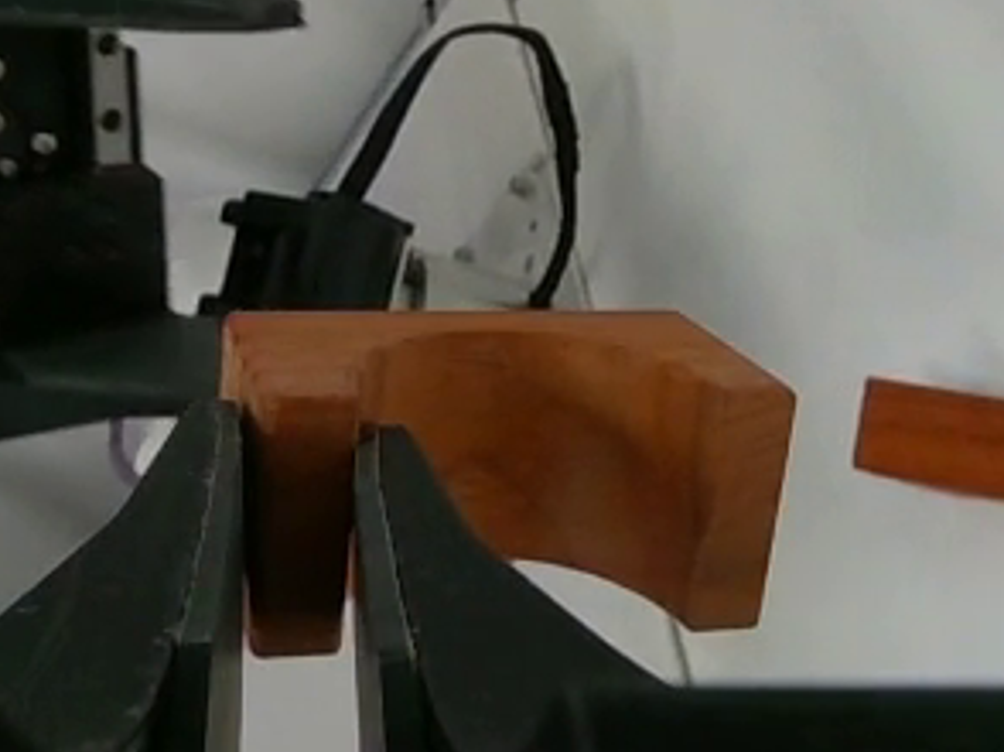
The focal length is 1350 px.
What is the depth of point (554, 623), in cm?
8.6
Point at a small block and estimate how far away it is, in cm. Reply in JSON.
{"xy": [923, 435], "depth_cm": 41.0}
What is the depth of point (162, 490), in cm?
11.5
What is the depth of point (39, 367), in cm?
32.5
